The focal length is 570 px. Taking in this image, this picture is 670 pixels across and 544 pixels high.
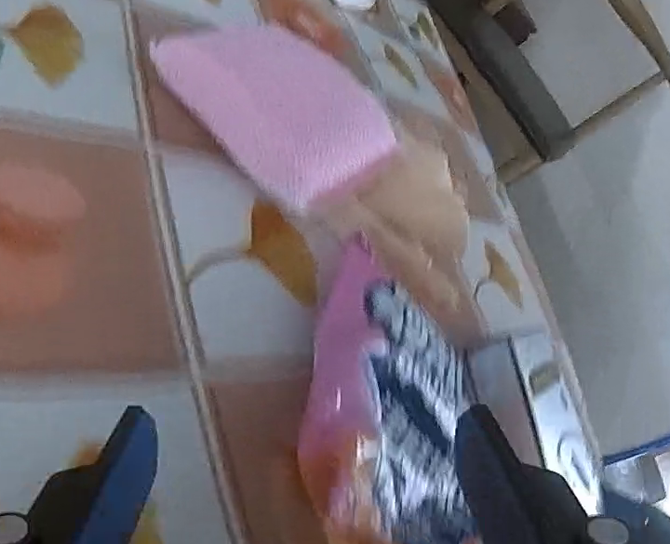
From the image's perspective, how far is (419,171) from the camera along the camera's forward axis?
29.6 cm

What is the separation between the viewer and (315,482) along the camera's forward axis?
0.605 ft

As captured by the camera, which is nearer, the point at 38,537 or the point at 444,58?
the point at 38,537

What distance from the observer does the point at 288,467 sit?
19.1 cm

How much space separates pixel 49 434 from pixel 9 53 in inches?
5.90

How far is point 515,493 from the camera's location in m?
0.086

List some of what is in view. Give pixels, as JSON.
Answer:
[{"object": "snack bag", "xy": [393, 473]}]

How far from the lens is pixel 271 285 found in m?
0.228

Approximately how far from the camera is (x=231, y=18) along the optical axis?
31.2 centimetres

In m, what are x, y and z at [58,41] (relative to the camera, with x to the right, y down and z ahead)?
(-0.116, -0.099, 0.209)

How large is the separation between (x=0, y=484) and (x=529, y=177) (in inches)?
64.04

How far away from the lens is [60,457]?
139mm

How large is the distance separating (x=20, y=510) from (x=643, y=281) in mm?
1476

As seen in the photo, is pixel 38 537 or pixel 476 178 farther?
pixel 476 178

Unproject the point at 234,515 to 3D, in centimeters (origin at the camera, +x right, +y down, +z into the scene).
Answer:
(-3.1, 7.7, 16.8)

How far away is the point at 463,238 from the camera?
30.0 cm

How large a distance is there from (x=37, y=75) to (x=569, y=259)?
147.8cm

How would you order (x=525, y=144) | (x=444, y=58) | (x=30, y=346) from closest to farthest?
(x=30, y=346), (x=444, y=58), (x=525, y=144)
